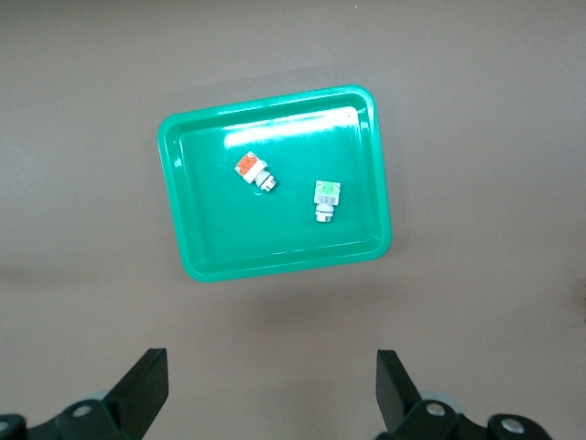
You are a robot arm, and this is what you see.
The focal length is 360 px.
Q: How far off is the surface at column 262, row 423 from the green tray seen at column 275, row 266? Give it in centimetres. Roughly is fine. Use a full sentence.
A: Taking depth into account, the green tray seen at column 275, row 266 and the surface at column 262, row 423 are 30 cm apart.
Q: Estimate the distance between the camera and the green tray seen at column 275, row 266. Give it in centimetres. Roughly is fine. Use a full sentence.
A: In this image, the depth of the green tray seen at column 275, row 266 is roughly 55 cm.
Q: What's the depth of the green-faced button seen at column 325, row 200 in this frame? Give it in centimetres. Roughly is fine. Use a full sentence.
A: The depth of the green-faced button seen at column 325, row 200 is 54 cm.
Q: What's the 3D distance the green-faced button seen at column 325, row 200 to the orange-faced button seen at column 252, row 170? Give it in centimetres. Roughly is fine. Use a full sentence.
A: In the real scene, the green-faced button seen at column 325, row 200 and the orange-faced button seen at column 252, row 170 are separated by 12 cm, point to point.
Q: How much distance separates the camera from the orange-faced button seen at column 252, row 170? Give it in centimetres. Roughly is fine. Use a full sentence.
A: The depth at the orange-faced button seen at column 252, row 170 is 54 cm.
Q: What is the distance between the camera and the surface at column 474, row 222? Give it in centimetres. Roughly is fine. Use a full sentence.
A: From the lens, the surface at column 474, row 222 is about 56 cm away.
